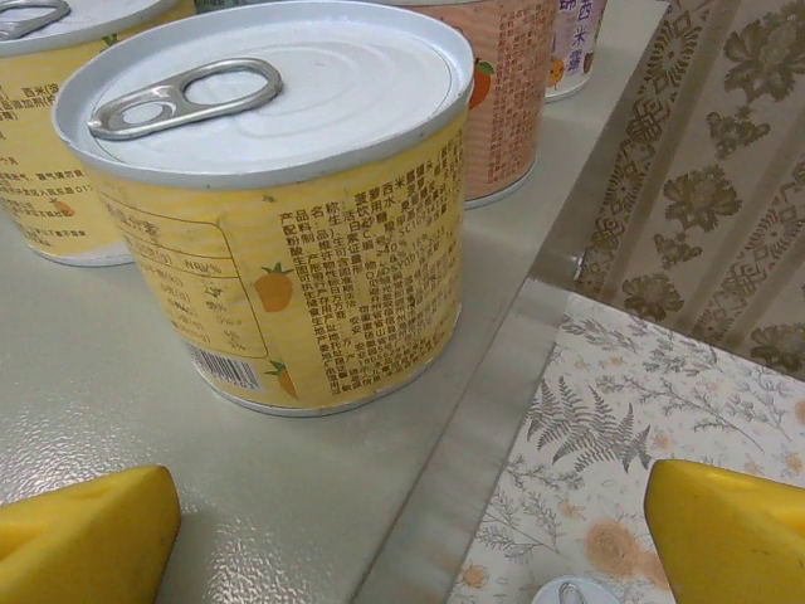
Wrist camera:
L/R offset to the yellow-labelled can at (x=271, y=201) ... 2.1 cm to the left
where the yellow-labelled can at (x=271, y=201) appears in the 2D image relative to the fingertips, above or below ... above
